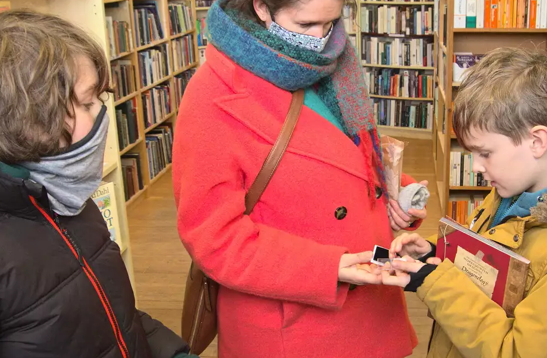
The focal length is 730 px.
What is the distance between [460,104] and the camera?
1.31m

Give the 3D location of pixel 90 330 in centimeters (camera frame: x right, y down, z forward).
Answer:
(-28, 23, 113)

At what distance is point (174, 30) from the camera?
6.72 m

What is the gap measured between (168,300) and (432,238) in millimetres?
1642

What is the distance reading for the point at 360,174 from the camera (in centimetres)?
149

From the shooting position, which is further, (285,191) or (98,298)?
(285,191)

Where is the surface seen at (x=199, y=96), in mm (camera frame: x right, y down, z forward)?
(-140, -157, 1411)

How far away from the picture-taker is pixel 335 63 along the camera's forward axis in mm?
1472

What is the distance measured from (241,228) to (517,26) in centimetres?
331

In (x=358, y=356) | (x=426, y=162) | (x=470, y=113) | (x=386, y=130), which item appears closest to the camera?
(x=470, y=113)

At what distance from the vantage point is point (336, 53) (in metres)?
1.45

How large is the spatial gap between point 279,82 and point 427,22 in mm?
5886

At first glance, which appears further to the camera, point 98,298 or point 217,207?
point 217,207

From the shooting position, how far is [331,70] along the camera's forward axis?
4.78ft

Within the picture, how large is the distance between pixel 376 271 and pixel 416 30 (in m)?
6.01

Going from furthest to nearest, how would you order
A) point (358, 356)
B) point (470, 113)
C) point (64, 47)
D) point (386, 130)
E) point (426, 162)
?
1. point (386, 130)
2. point (426, 162)
3. point (358, 356)
4. point (470, 113)
5. point (64, 47)

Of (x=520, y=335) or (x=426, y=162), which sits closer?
(x=520, y=335)

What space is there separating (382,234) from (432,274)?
11.7 inches

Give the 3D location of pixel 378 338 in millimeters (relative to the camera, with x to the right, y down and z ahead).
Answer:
(227, 347, 1553)

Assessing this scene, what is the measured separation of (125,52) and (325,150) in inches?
166

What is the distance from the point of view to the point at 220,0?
1.48 metres

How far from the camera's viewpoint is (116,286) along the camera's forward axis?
1209mm

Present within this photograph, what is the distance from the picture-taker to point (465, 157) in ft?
14.5
